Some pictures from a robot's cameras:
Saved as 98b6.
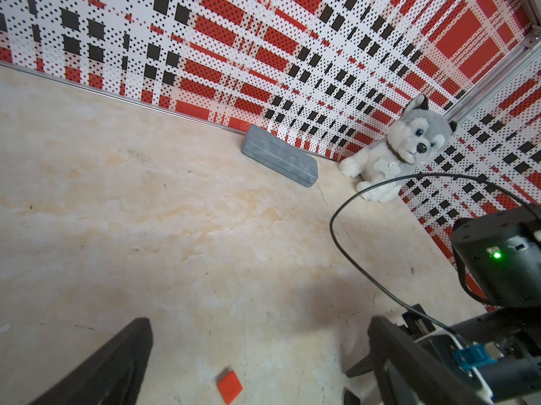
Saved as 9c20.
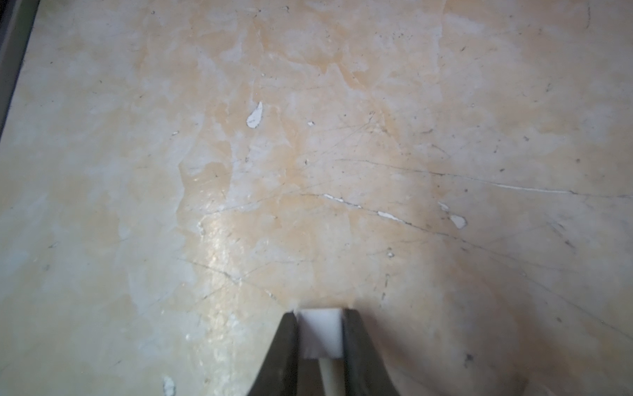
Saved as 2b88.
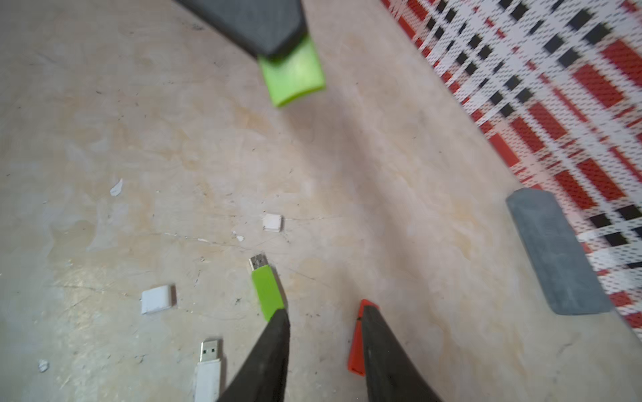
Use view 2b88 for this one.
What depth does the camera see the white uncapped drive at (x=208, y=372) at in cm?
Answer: approximately 16.8 cm
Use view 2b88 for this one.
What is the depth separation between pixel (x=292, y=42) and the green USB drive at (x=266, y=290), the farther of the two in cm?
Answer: approximately 13.6 cm
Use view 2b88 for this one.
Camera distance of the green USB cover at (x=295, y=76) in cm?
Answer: approximately 6.9 cm
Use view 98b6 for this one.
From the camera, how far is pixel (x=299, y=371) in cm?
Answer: approximately 24.5 cm
